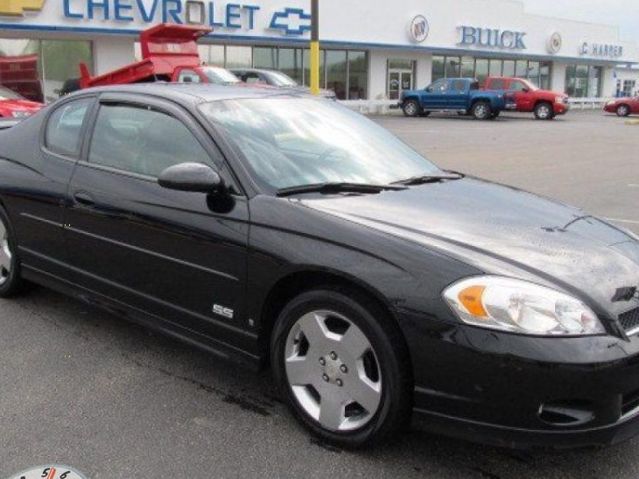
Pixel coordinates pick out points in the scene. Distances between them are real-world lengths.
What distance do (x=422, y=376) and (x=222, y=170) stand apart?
4.61 ft

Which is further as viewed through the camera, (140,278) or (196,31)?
(196,31)

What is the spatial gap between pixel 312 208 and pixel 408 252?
1.77 feet

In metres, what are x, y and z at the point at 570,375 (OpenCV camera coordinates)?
(0.89, 0.48, 2.48)

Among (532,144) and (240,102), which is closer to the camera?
(240,102)

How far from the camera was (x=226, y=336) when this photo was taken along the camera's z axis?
3.31 meters

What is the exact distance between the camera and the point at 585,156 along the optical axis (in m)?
15.1

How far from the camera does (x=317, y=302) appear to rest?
2.92 meters

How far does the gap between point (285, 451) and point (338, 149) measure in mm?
1653

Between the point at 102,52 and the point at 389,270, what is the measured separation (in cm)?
2468

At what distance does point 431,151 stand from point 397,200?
12683mm

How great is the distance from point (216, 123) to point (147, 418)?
149 centimetres

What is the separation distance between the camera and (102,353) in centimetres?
392

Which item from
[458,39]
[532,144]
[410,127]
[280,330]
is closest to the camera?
[280,330]

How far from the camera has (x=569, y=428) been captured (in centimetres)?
255

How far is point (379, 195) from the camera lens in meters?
3.34

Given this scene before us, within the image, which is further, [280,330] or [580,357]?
[280,330]

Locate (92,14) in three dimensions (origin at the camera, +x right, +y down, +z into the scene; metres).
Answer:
(-7.71, -7.63, 23.31)

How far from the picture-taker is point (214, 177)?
321 centimetres

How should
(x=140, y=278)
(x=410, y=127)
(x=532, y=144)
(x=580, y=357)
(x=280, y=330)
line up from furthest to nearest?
(x=410, y=127)
(x=532, y=144)
(x=140, y=278)
(x=280, y=330)
(x=580, y=357)

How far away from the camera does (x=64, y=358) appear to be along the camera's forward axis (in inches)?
151

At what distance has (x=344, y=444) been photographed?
9.58ft

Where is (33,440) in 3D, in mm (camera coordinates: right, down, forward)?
(-1232, 864, 2972)
